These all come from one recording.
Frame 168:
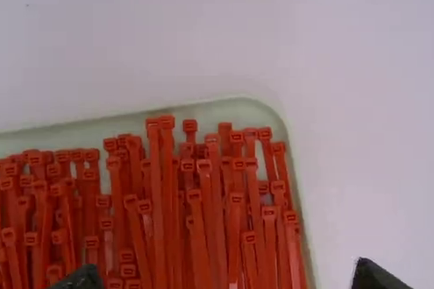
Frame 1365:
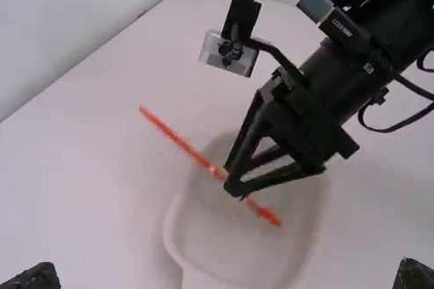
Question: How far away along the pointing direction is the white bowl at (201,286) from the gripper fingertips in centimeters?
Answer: about 13.1 centimetres

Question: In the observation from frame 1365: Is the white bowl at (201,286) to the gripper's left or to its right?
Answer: left

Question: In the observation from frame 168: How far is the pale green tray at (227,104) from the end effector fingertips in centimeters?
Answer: about 15.4 centimetres

